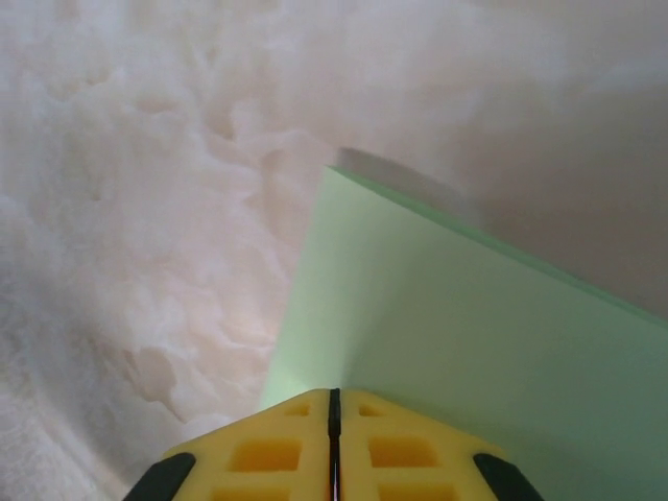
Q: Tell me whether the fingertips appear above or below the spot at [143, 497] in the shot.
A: Above
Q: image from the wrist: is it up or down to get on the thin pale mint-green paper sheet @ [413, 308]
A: Up
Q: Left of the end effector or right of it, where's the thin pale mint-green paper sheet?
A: Right
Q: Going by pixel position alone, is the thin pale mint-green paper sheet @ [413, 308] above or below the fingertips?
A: Above
